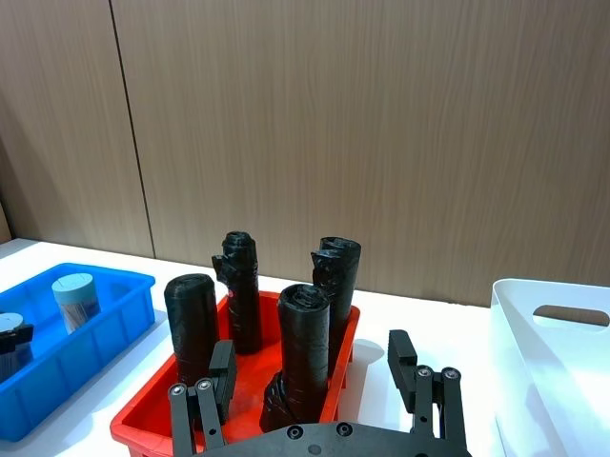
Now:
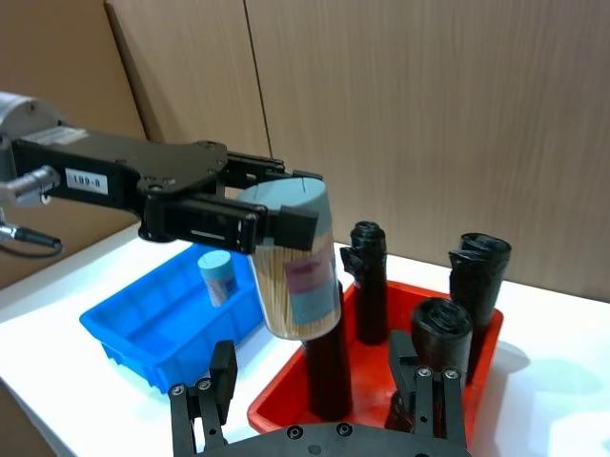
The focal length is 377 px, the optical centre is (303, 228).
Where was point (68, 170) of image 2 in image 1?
out of view
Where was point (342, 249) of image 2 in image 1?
[214, 258]
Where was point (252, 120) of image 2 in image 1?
[121, 142]
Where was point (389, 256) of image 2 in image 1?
[261, 274]
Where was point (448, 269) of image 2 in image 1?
hidden
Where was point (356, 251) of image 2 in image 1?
[229, 259]
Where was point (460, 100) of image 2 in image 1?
[318, 131]
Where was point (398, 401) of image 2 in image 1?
[271, 392]
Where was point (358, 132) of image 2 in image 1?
[231, 157]
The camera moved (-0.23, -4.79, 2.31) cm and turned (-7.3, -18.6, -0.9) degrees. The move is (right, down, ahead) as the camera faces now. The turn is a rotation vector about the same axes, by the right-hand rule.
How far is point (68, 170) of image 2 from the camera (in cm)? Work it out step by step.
Same point in image 1: out of view, so can't triangulate
Depth by eye: about 17.8 cm
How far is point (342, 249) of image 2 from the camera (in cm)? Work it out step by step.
Same point in image 1: (214, 258)
Lens distortion: small
Without the rotation = (214, 258) rotated by (7.3, 18.6, 0.9) degrees = (338, 209)
Shift in y = 209 - 249 = -40 px
Pixels from centre = 209 - 228 = -19 px
Depth = (focal length * move down - pixels from centre * move ahead) / shift = (377 * (-4.79) - (-19) * 2.31) / (-40) = (-1805.83 - (-43.89)) / (-40) = -1761.94 / (-40) = 44.0 cm
